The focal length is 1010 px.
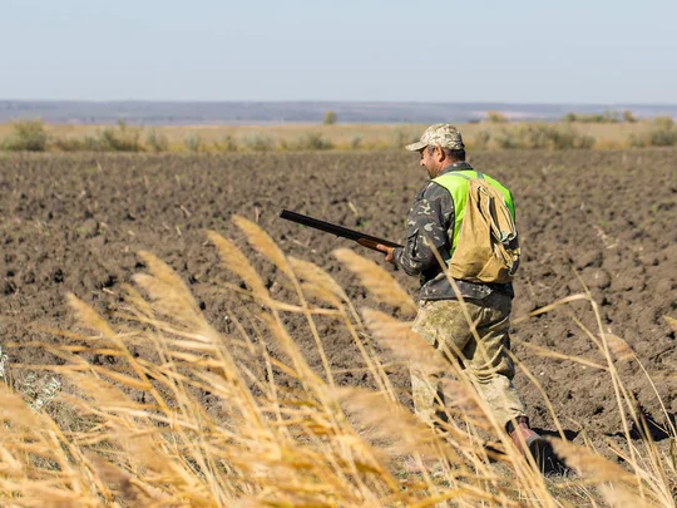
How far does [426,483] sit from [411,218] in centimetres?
312

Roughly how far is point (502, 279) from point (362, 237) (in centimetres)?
88

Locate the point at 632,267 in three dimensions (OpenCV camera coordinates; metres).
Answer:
(3.18, 0.15, 10.95)

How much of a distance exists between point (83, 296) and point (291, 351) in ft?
27.8

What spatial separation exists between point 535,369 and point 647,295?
2.71m

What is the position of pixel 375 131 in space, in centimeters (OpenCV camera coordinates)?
(272, -904, 7438)

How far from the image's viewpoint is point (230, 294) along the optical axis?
32.7 feet

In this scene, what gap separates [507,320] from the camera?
5096mm

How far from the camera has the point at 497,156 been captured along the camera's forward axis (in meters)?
34.6

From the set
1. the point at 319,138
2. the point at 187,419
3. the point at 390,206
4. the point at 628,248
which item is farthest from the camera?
the point at 319,138

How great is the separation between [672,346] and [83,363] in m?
6.25

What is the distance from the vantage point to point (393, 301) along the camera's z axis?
2.01 meters

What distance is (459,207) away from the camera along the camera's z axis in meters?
5.01

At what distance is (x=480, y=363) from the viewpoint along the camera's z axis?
5322 mm

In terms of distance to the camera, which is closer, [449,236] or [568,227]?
[449,236]

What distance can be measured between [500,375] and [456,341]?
13.6 inches

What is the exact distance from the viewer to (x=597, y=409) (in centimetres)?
659

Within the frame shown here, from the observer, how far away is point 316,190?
20671 millimetres

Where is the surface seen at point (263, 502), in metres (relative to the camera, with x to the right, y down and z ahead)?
(-0.14, 0.47, 1.92)

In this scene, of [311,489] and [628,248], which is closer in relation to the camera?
[311,489]

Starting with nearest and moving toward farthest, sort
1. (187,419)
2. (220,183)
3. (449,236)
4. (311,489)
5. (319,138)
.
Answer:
(311,489) → (187,419) → (449,236) → (220,183) → (319,138)

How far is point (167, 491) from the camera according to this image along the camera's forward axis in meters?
2.59
